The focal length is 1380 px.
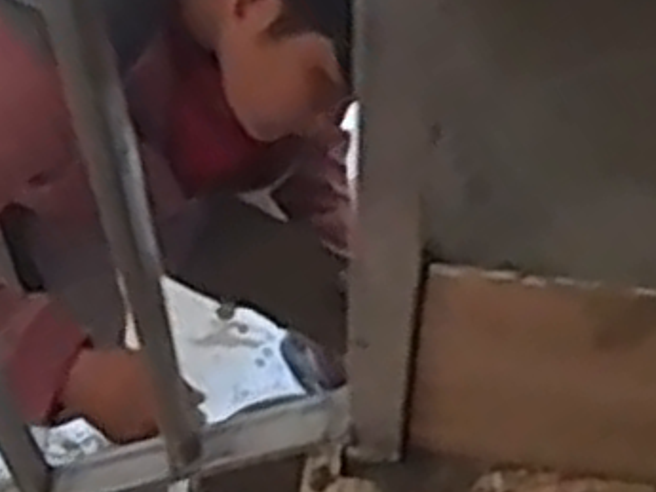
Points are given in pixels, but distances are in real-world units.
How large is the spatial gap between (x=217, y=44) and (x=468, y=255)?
18.84 inches

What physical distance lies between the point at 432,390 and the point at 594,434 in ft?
0.356

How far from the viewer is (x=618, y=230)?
2.281ft

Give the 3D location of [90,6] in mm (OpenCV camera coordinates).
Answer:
(-94, -94, 543)

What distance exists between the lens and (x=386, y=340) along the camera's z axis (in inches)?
28.64

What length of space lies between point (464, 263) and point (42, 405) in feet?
1.777

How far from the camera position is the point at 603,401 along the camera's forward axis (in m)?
0.818

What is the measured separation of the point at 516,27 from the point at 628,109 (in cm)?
7.0

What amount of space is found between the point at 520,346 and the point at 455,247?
108 millimetres

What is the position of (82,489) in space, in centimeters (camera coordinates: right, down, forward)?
(-18.6, 18.5, 103.2)

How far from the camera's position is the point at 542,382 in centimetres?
81.4

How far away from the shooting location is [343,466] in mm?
893

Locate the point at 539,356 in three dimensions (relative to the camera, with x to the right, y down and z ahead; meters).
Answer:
(0.120, 0.063, 0.785)

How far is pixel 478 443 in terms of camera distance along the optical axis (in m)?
0.886

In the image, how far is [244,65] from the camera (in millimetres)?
1100

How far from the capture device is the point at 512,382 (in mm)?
817

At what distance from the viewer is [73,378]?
1100 millimetres
